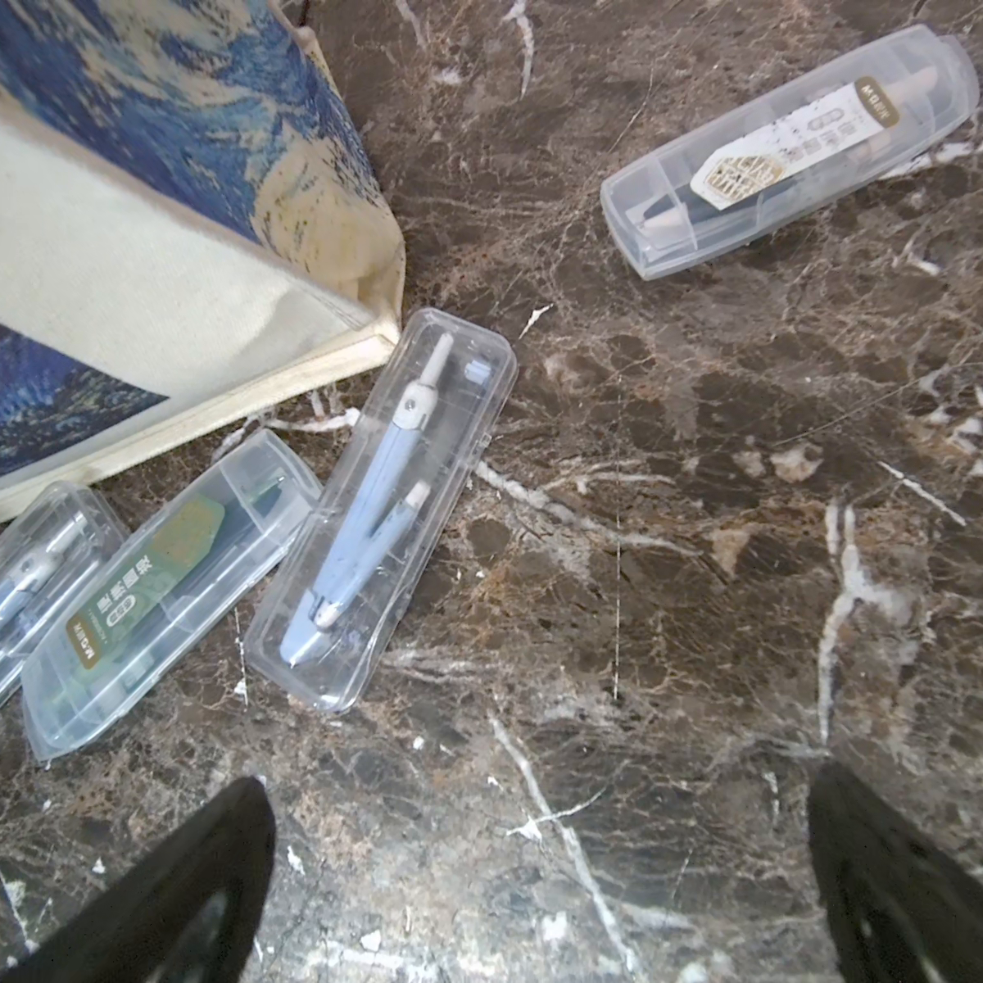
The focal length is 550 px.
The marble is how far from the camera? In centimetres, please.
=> Roughly 18.1 cm
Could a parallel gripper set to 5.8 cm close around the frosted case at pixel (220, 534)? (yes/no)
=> Yes
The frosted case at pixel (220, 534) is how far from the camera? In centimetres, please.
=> Roughly 20.6 cm
